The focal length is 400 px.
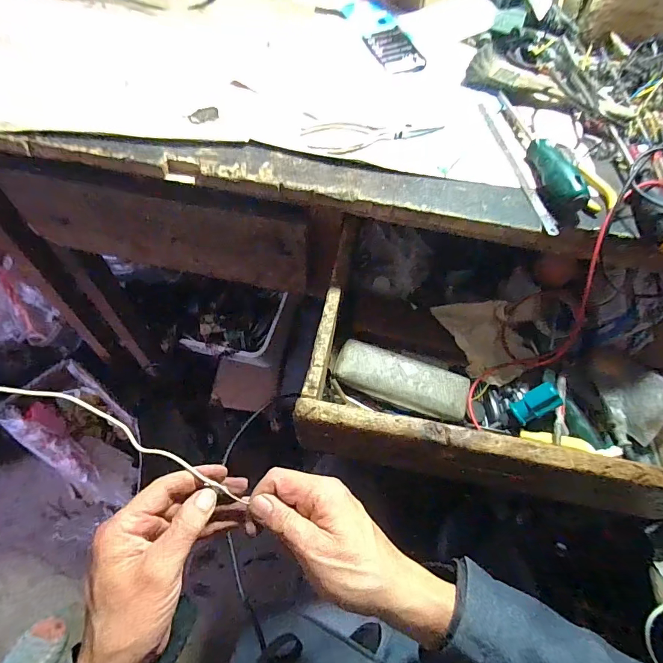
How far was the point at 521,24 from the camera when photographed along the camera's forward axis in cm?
56.4

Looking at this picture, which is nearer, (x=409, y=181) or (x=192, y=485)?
(x=192, y=485)

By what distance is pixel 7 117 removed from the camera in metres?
0.41

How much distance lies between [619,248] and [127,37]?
2.210 feet

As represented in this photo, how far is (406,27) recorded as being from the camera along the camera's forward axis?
20.88 inches

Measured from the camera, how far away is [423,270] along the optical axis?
492mm

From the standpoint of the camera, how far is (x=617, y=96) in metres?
0.47

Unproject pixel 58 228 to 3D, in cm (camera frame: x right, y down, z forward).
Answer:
(-39.0, -14.7, 56.5)

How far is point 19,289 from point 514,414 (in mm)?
1123

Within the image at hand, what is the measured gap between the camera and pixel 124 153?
38.9 cm

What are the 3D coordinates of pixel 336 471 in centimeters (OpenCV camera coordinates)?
(1.0, 32.1, 90.8)

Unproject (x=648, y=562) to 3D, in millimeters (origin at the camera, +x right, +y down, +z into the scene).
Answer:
(453, 330, 565)

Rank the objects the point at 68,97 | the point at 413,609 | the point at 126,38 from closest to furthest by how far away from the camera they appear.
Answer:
1. the point at 413,609
2. the point at 68,97
3. the point at 126,38

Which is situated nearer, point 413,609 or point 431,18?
point 413,609

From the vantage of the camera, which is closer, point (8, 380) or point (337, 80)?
point (337, 80)

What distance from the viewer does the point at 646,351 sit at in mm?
450

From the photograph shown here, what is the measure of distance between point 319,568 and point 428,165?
1.209 feet

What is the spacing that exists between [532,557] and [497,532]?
6.9 centimetres

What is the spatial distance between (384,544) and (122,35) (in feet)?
2.15

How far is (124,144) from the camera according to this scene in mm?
398

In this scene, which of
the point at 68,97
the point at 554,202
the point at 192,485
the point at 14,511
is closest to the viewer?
the point at 192,485

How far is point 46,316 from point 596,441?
1.16 meters

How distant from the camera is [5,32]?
0.50 m
